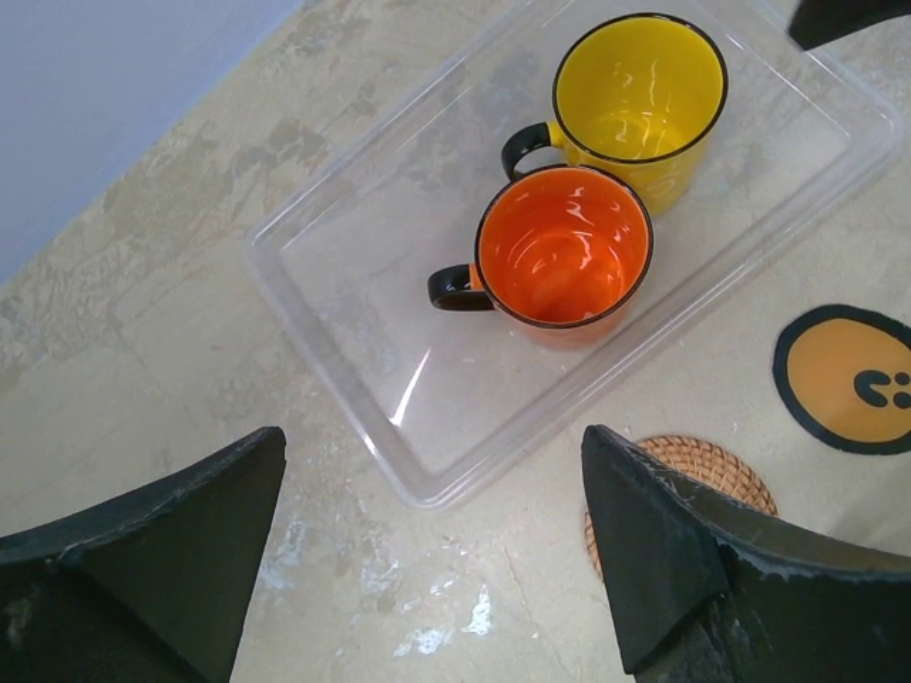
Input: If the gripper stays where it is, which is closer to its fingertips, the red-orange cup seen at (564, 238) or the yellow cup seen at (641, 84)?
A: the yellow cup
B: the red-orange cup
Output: B: the red-orange cup
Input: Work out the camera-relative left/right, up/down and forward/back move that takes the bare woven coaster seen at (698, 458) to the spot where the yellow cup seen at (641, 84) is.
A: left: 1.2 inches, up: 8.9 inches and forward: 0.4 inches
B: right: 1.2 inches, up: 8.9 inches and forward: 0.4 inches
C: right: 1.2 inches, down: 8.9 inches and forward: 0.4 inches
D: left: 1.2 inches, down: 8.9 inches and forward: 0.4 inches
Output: A: left: 1.2 inches, up: 8.9 inches and forward: 0.4 inches
